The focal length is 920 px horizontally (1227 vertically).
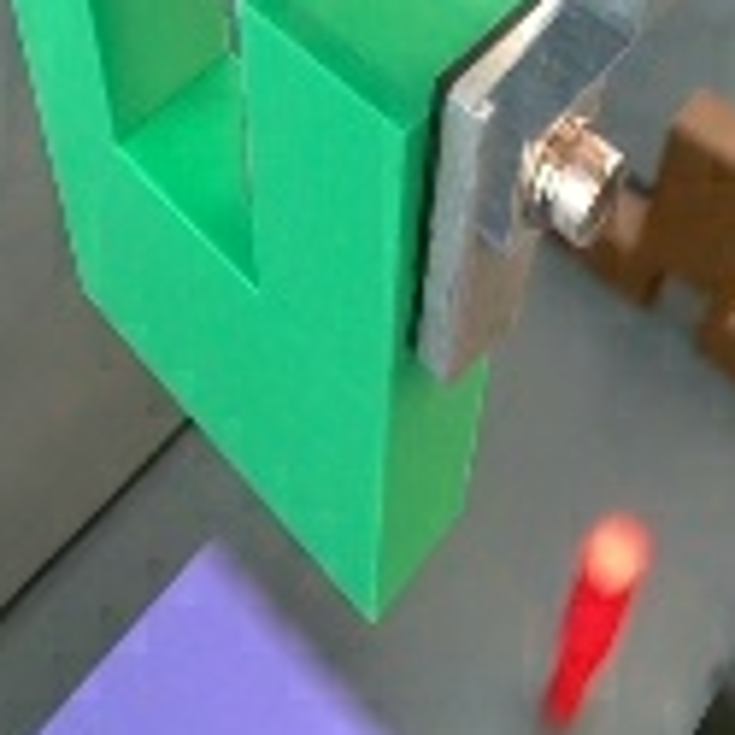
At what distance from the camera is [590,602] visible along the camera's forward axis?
1.192 ft

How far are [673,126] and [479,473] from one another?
0.169m

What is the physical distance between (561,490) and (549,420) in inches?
1.41

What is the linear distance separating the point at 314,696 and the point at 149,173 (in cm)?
22.8

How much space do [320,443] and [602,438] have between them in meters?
0.363

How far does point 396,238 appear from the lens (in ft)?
0.433

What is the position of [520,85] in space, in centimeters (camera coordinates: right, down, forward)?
(1.9, -2.6, 11.7)

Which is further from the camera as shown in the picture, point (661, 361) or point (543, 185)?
point (661, 361)

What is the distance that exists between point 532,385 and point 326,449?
1.203 feet

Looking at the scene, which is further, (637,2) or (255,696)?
(255,696)

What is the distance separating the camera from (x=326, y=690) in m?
0.372

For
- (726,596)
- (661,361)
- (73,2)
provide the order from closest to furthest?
(73,2), (726,596), (661,361)

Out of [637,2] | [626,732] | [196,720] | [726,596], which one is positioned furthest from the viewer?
[726,596]

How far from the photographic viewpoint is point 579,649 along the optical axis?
0.385 meters

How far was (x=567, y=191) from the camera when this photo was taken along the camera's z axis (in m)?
0.121

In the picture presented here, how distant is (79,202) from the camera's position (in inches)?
8.47

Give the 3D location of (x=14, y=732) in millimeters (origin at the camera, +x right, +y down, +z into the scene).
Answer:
(-163, 126, 410)

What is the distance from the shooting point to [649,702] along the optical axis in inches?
17.15

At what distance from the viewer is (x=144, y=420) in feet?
1.577

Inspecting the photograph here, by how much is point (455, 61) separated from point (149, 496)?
38.2cm

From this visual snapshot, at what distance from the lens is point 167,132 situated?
190 millimetres

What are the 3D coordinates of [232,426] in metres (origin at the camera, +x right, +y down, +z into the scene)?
(-0.030, 0.010, 0.206)
